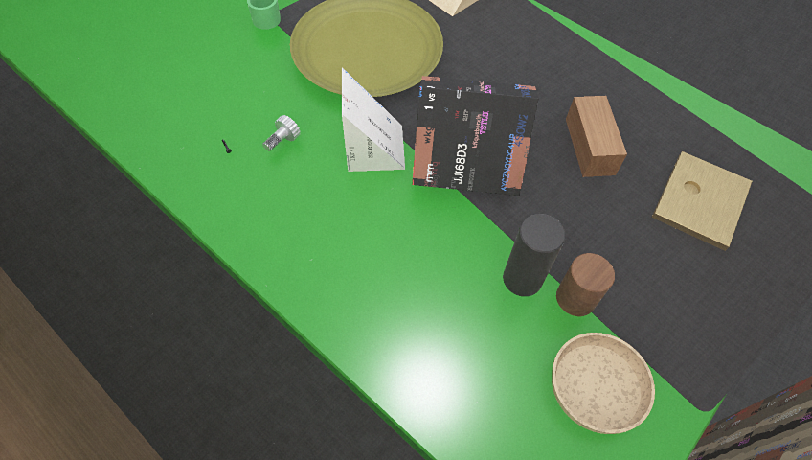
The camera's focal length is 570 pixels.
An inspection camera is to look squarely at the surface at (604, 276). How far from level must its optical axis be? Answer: 90°
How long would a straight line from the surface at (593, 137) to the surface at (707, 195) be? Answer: 135 mm
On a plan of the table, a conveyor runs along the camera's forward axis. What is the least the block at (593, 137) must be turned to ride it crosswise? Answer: 85°
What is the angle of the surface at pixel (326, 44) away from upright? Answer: 90°
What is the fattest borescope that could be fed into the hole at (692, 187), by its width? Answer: 17 mm
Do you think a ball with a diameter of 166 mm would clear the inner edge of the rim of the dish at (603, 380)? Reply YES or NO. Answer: NO
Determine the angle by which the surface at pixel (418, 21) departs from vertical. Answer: 64°
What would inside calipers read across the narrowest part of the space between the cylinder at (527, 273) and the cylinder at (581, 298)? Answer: 15 mm
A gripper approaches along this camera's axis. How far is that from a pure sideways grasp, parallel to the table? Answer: 59°
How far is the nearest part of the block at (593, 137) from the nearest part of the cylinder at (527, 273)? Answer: 128 mm
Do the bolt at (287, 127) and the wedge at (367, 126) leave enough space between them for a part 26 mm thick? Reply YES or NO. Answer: YES
